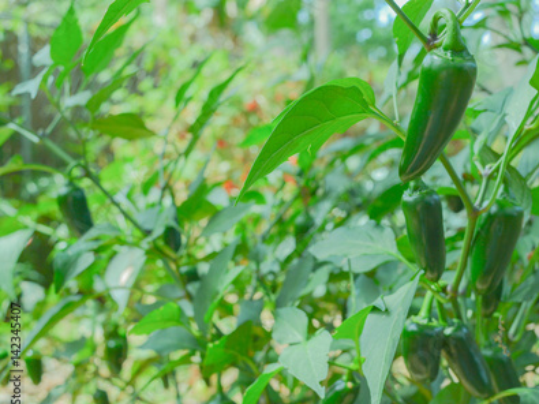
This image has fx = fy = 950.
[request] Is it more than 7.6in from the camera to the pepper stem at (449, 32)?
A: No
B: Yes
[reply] B
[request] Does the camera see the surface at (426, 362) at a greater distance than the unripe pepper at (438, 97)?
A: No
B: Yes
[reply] B
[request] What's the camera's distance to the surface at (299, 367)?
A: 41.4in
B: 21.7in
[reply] B
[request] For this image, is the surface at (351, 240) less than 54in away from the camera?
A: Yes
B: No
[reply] A
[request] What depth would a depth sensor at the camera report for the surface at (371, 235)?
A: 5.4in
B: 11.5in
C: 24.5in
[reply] C
